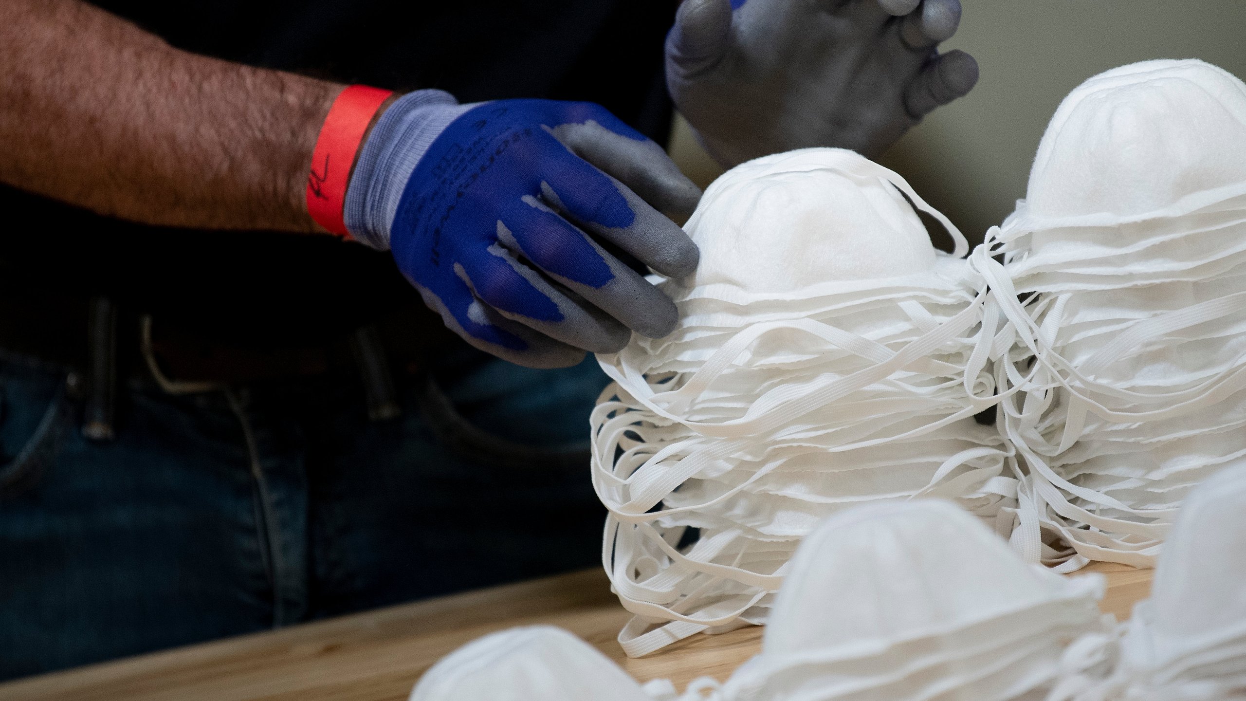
- How much jaw opening does the red wristband require? Tell me briefly.
- 20 millimetres, roughly.
- Ignore everything else; how wide is the blue work glove @ (523, 222)? Answer in a sentence.
- My estimate is 111 millimetres.
- Estimate how far from the lens the red wristband is. Tell me briefly.
- Approximately 546 millimetres.
